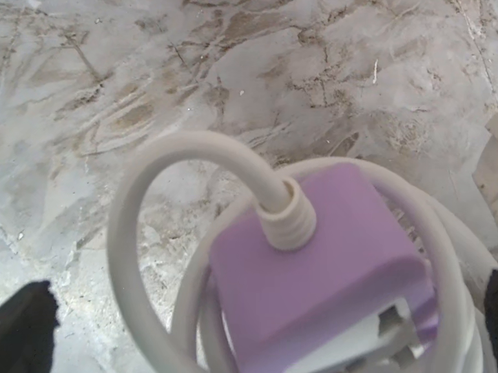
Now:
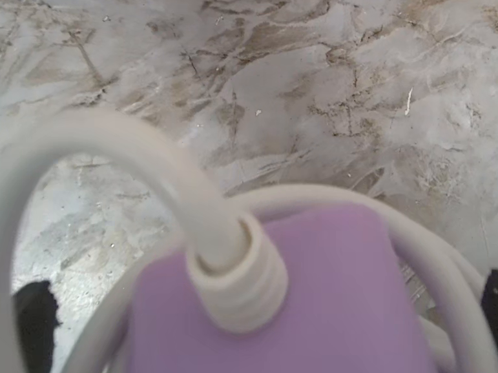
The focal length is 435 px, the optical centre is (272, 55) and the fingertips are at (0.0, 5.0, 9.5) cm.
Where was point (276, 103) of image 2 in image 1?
[257, 83]
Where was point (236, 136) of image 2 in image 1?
[223, 115]
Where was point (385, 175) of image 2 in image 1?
[360, 138]
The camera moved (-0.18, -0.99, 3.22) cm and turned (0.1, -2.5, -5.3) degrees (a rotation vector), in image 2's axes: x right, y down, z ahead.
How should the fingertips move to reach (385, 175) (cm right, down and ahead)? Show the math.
Match in image 1: (360, 138)
Lens distortion: small, but non-square pixels can throw off triangulation
Depth ≈ 30.1 cm
Right of the camera ≈ 7.8 cm
Down from the camera ≈ 7.8 cm
From the fingertips = (right, down, depth) − fingertips = (7.8, 7.8, 30.1) − (0.0, 5.0, 9.5) = (7.8, 2.8, 20.6) cm
Between the fingers? no
